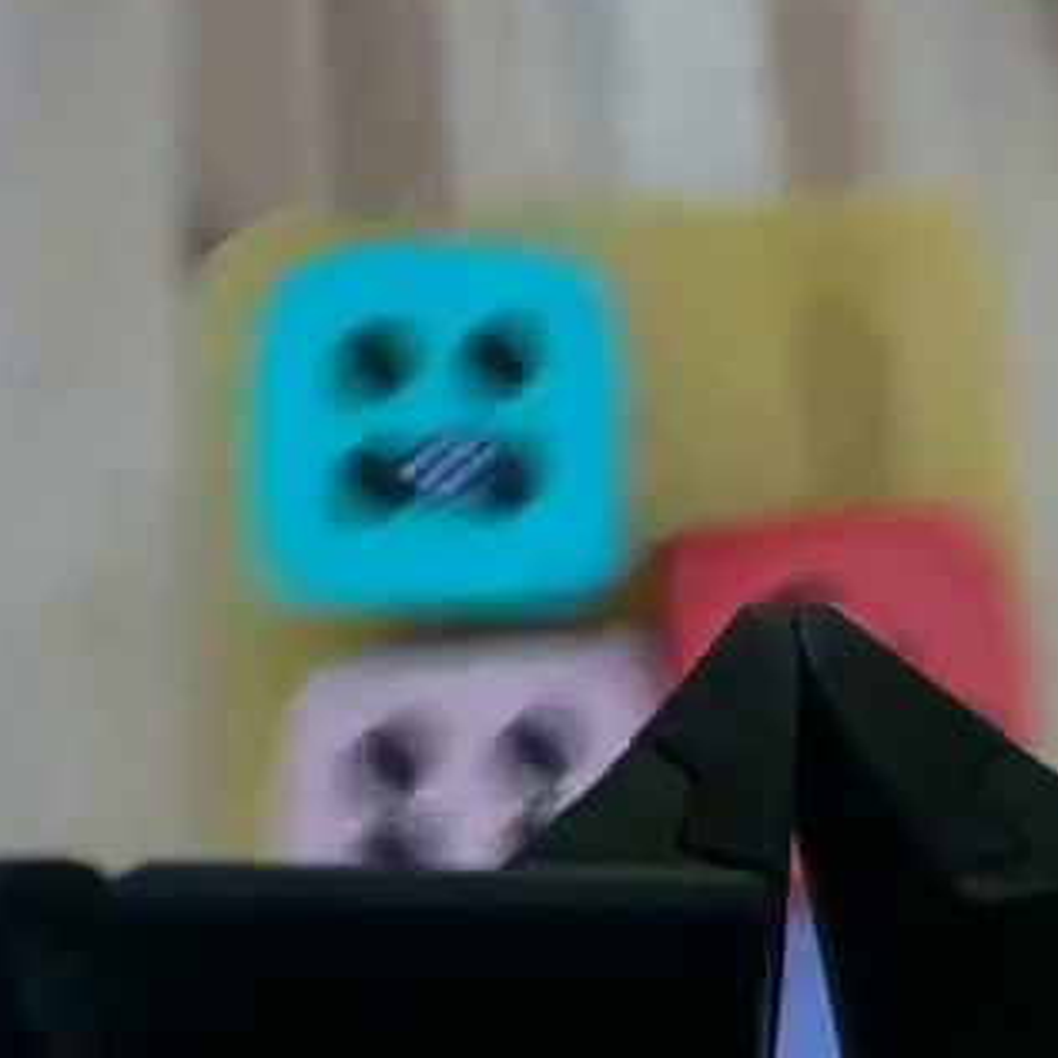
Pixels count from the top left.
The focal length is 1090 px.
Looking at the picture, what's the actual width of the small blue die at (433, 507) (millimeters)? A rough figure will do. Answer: Approx. 78 mm.
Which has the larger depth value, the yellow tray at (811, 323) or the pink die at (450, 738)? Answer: The yellow tray.
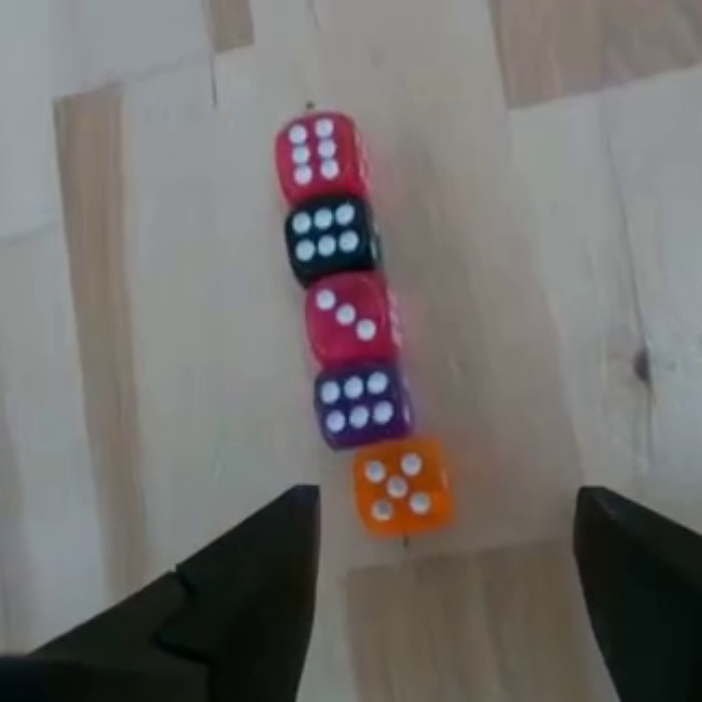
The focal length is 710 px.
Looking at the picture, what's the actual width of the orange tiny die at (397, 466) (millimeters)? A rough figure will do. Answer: Approx. 14 mm.
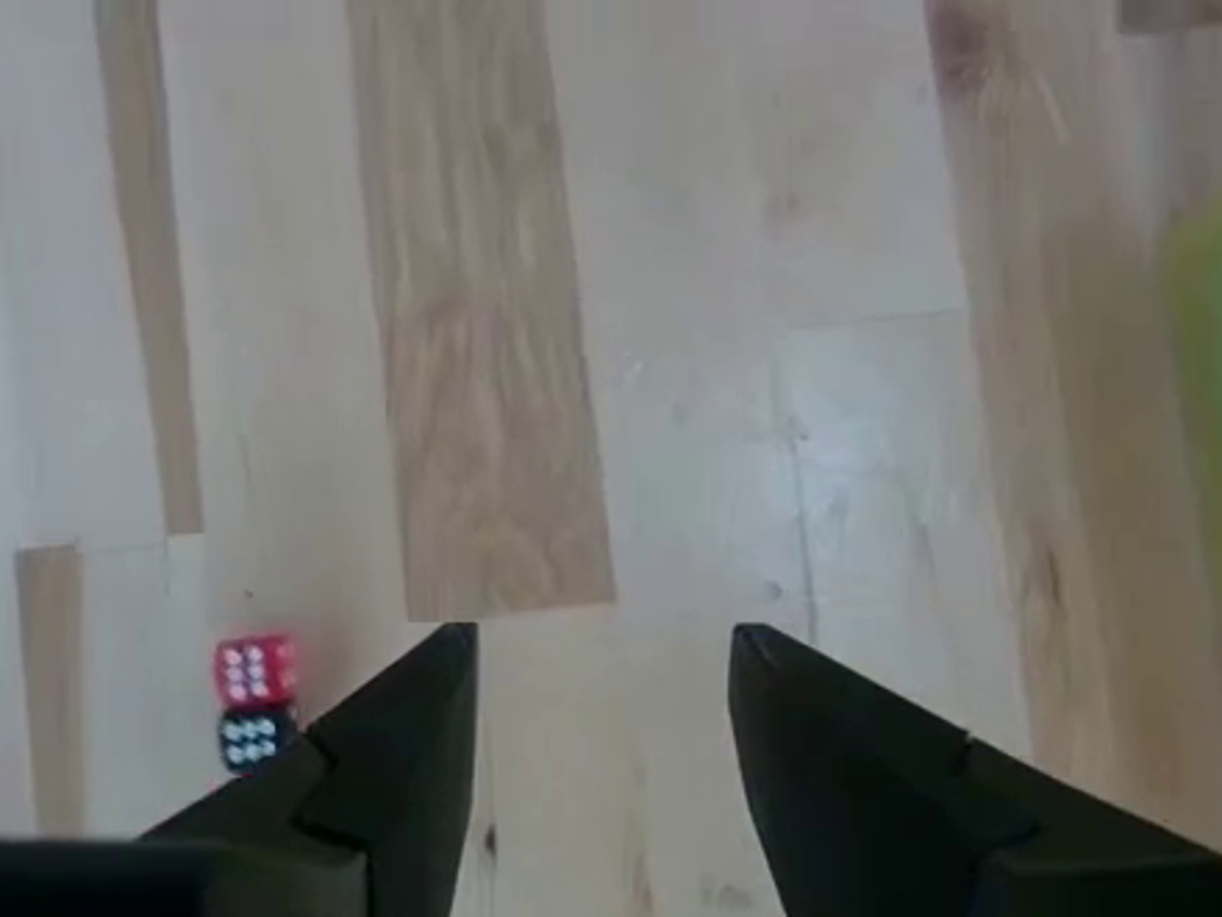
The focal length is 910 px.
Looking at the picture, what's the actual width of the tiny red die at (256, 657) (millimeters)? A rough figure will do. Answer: Approx. 16 mm.
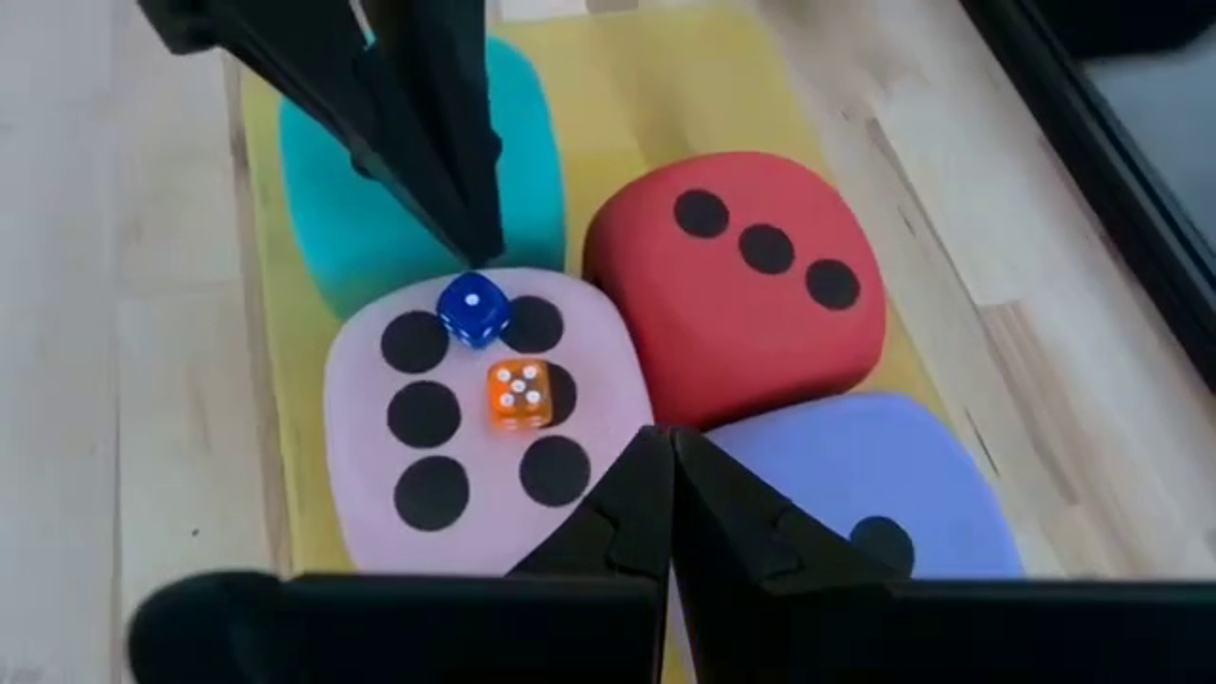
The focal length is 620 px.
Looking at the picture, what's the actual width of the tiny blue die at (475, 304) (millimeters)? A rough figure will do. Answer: Approx. 17 mm.
